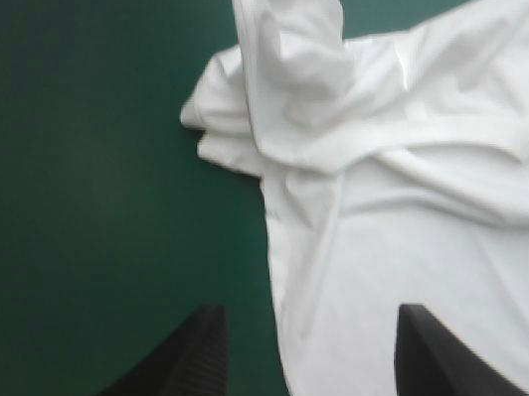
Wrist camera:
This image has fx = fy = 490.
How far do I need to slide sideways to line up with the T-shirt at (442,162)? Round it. Right: 9 cm
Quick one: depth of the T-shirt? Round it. Approximately 34 cm
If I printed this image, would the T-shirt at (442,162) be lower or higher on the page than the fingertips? Higher
